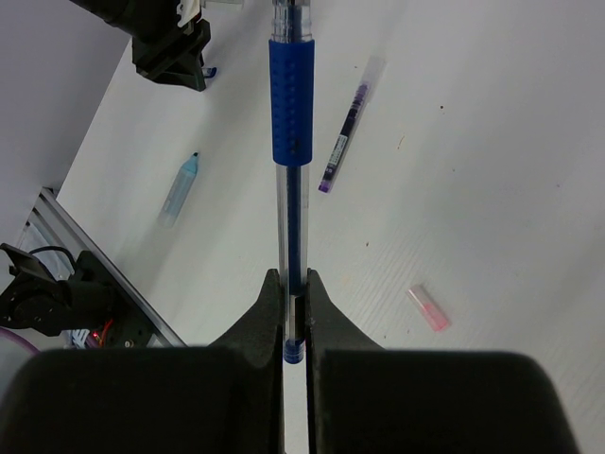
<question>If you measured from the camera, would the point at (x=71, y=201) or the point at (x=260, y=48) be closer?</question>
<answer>point at (x=260, y=48)</answer>
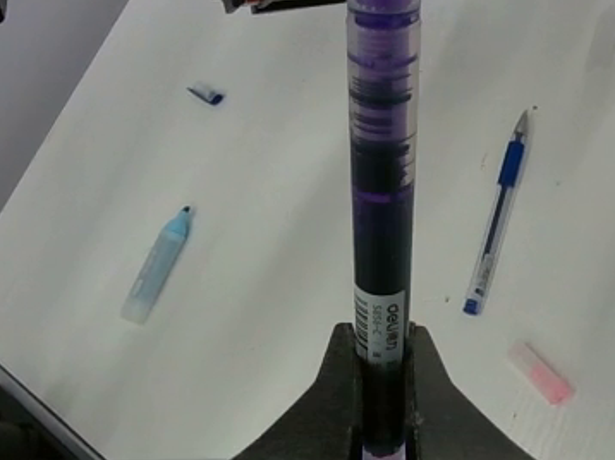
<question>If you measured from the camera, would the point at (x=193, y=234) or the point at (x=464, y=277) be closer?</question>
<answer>point at (x=464, y=277)</answer>
